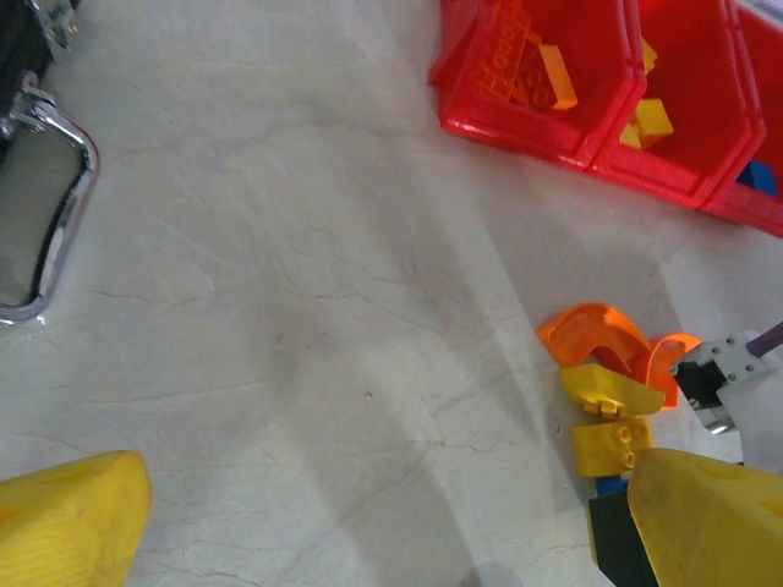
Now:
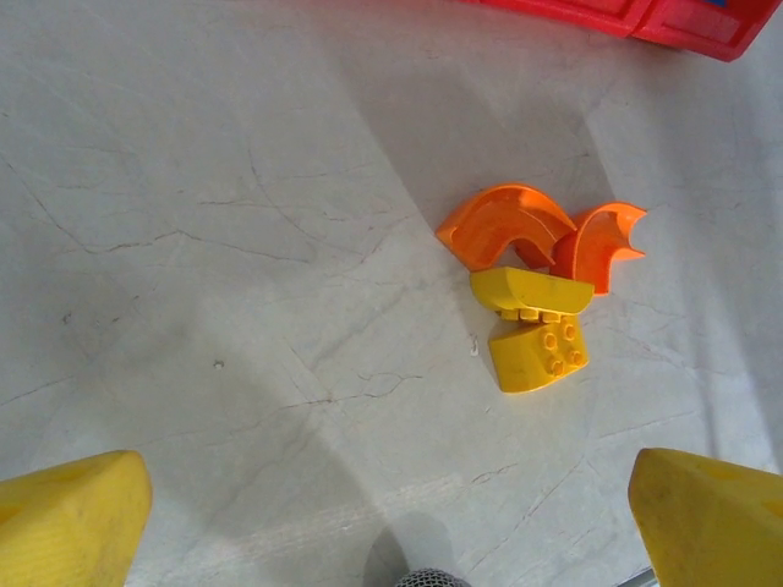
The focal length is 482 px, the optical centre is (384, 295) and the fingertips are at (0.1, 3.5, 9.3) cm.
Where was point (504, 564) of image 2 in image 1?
out of view
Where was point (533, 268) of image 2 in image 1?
[613, 371]
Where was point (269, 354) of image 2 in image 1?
[405, 396]
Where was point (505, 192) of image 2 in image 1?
[594, 308]
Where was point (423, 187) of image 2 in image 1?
[530, 296]
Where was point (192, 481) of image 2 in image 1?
[336, 481]
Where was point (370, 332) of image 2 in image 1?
[479, 397]
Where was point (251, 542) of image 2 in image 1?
[369, 546]
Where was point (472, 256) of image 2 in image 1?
[564, 354]
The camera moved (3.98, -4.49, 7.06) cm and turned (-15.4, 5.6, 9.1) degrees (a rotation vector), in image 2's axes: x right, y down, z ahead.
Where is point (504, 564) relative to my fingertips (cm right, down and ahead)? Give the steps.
In image 1: out of view, so can't triangulate
Depth by eye ≈ 26.6 cm
Right of the camera ≈ 6.7 cm
Down from the camera ≈ 15.0 cm
From the fingertips = (right, down, depth) - fingertips = (6.7, 15.0, 26.6) - (0.1, 3.5, 9.3) = (6.6, 11.5, 17.3) cm
If I closed now, would that point be between the fingertips? no
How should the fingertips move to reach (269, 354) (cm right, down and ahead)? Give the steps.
In image 1: (405, 396)
Lens distortion: small
With the camera's turn undone = (405, 396) rotated by (15.4, -5.6, -9.1) degrees = (363, 265)
Disparity in x = 363 - 269 = 94 px
Pixels from centre = 363 - 384 = -21 px
Depth = (focal length * move right - pixels from centre * move ahead) / disparity = (482 * 3.98 - (-21) * 7.06) / 94 = (1918.36 - (-148.26)) / 94 = 2066.62 / 94 = 22.0 cm
Right of the camera = (x - centre x) * depth / focal length = (269 - 384) * 22.0 / 482 = -5.2 cm
Down from the camera = (y - centre y) * depth / focal length = (354 - 295) * 22.0 / 482 = 2.7 cm
From the fingertips = (right, down, depth) - fingertips = (-5.2, 2.7, 22.0) - (0.1, 3.5, 9.3) = (-5.3, -0.8, 12.7) cm
If I closed now, would that point be between the fingertips? no
